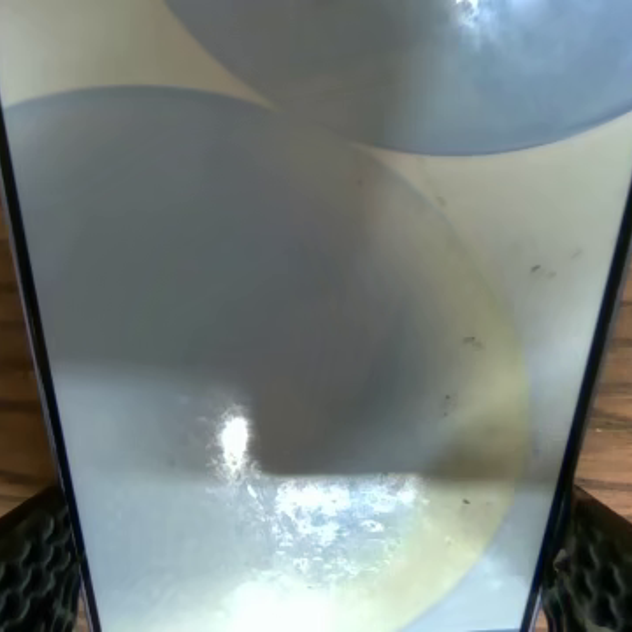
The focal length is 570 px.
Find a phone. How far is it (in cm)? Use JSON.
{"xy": [327, 181], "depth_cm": 6.5}
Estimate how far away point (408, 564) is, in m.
0.09
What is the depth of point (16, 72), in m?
0.06
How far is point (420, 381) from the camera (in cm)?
7.6
